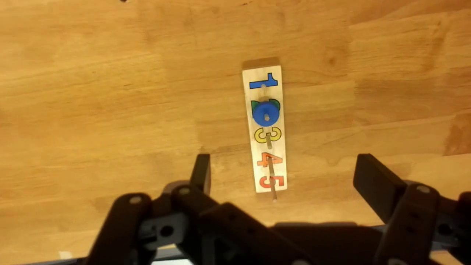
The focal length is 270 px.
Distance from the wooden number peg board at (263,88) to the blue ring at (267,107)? 1.1in or so.
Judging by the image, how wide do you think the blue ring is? Approximately 1.5in.
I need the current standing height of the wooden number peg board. It's 0.7in tall.
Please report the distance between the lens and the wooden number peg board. The depth is 15.2in.
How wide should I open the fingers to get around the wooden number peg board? Approximately 2.1in.
